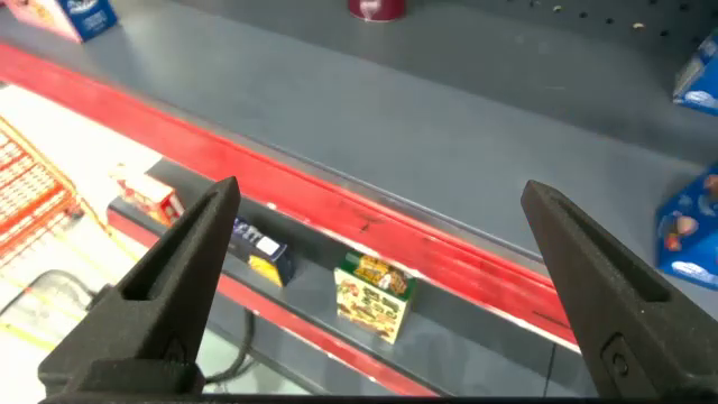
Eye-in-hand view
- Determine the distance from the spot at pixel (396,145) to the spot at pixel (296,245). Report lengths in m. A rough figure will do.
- ~0.43m
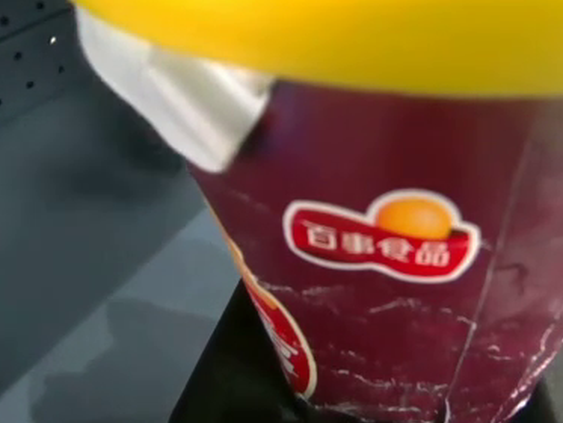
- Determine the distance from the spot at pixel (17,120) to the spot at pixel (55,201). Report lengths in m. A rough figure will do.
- ~0.07m
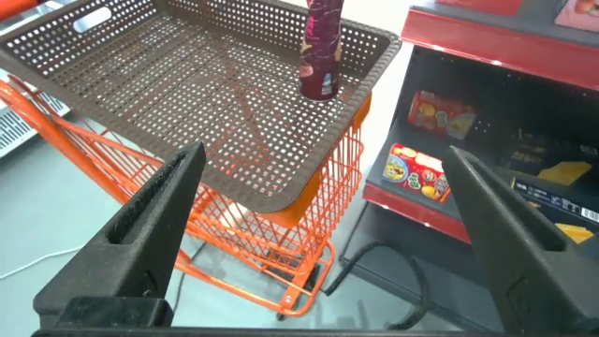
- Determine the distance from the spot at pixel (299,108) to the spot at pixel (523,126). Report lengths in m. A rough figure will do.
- ~0.52m
